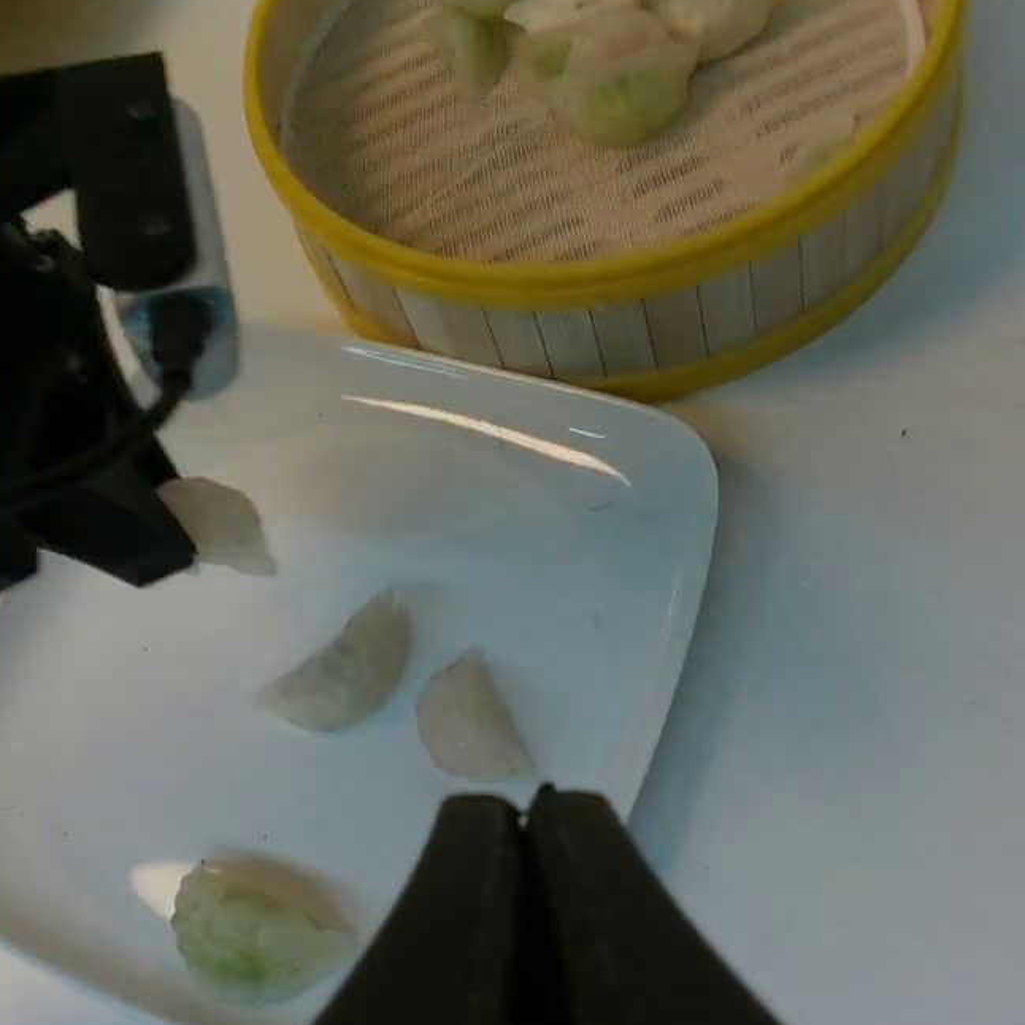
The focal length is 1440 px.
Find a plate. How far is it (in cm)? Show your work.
Pixel: (538, 472)
Edge pixels: (127, 1004), (516, 376)
Span in pixels = sqrt((516 - 127)**2 + (1004 - 376)**2) = 739 px
Actual span ~ 24.1 cm
Distance from the camera = focal length * actual span / span in pixels = 1440 * 24.1 / 739 = 47.0 cm
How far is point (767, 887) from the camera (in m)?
0.422
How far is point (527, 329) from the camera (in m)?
0.485
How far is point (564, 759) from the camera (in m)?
0.448
